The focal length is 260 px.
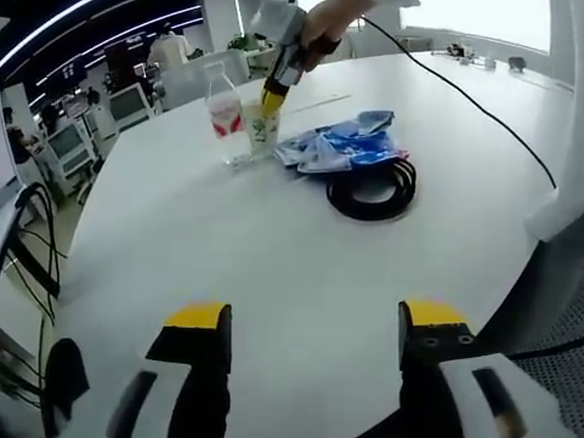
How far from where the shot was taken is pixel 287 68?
0.332 meters

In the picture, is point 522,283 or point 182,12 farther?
point 182,12

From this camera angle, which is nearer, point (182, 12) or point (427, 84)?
point (427, 84)

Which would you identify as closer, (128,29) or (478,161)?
(478,161)

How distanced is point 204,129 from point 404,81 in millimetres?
641

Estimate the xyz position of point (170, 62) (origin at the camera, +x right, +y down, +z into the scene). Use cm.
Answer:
(-138.5, -165.4, 219.6)

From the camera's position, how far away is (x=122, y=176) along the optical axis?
0.518 meters

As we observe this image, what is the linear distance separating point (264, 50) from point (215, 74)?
10.875 ft

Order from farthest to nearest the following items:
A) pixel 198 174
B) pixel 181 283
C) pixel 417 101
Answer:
1. pixel 417 101
2. pixel 198 174
3. pixel 181 283

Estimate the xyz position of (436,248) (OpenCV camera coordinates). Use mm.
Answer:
(142, 32, 225)

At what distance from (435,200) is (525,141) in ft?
1.025

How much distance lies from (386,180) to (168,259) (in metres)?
0.295

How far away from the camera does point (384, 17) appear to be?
7.298ft

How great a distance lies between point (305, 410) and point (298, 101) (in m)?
0.692

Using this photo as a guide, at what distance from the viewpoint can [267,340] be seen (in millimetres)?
195

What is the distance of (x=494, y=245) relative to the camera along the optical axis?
0.204m

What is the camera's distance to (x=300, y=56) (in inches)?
12.91

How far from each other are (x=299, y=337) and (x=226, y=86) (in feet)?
1.133

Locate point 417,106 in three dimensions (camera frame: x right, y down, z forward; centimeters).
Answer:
(29.4, -26.4, 51.2)

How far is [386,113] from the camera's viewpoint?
0.391 m

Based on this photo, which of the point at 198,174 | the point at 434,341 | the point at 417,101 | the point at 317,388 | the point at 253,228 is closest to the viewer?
the point at 434,341

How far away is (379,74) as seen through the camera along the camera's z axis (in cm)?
80.3

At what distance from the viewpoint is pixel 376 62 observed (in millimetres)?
1029
